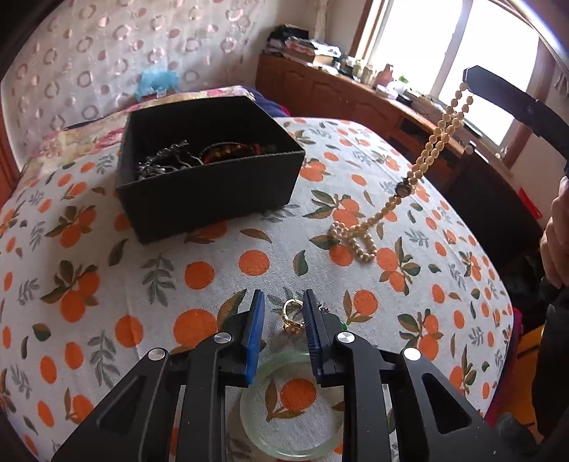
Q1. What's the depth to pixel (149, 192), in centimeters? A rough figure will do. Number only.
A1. 11

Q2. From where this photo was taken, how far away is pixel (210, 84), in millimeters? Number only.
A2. 1510

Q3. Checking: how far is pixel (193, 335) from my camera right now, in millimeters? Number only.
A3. 113

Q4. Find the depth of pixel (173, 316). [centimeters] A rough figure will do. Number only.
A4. 12

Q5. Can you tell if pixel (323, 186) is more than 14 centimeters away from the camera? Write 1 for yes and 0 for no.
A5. 1

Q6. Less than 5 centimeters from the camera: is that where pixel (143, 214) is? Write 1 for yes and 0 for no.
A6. 0

